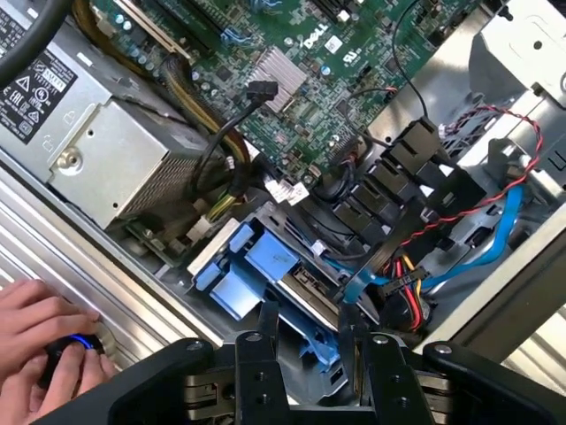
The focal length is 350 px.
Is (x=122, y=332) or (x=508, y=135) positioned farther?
(x=122, y=332)

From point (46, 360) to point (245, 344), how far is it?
0.345 m

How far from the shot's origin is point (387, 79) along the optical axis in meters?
0.328

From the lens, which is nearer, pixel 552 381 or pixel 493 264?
pixel 493 264

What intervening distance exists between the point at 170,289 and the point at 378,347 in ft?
0.479

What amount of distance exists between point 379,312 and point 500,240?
0.294ft

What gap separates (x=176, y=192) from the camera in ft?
0.926

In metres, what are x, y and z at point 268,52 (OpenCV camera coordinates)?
(-0.013, -0.151, 0.321)

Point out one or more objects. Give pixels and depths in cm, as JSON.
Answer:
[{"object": "disk", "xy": [260, 264], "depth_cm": 21.3}]

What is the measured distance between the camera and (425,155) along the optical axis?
0.262m

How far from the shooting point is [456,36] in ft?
1.083

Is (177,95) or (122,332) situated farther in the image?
(122,332)

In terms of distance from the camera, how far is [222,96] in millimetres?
335

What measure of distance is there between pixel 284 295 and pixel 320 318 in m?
0.041

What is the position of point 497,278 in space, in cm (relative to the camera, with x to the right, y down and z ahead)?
(12.2, 3.5, 19.6)

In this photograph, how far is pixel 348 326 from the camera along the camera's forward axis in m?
0.131

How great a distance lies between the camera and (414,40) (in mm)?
322

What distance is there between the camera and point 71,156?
199mm
